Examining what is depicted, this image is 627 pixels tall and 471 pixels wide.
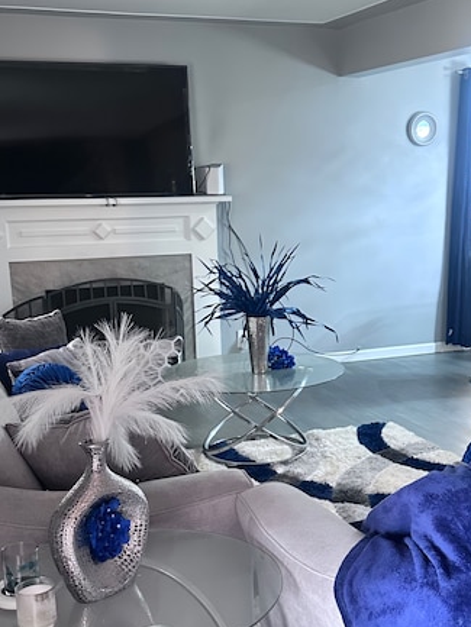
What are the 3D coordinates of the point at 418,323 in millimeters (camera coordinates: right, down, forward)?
(1525, 87, 7162)

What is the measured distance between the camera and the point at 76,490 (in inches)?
73.8

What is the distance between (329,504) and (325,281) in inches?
129

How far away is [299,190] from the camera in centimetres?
667

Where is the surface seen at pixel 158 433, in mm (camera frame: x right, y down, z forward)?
(-175, 277, 1979)

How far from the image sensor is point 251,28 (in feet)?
21.2

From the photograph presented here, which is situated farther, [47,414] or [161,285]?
[161,285]

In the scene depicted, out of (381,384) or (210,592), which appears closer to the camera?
(210,592)

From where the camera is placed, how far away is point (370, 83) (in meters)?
6.79

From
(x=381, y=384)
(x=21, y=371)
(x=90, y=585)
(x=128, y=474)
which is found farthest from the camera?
(x=381, y=384)

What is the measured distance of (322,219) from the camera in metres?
6.75

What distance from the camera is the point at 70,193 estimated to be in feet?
19.9

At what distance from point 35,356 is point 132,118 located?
9.27ft

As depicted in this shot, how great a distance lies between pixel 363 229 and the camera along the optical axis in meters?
6.87

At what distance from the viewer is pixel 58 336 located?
4.65 metres

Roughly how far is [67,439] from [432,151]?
541cm

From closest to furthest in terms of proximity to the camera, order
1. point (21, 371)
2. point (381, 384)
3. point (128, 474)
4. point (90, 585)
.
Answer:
point (90, 585) < point (128, 474) < point (21, 371) < point (381, 384)

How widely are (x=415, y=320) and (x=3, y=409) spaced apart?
5494 mm

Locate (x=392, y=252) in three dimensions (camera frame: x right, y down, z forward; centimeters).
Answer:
(127, -49, 699)

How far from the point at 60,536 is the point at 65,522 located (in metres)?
0.03

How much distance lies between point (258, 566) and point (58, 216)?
4343mm

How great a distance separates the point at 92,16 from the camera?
19.8 feet

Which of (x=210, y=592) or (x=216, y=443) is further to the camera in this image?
(x=216, y=443)
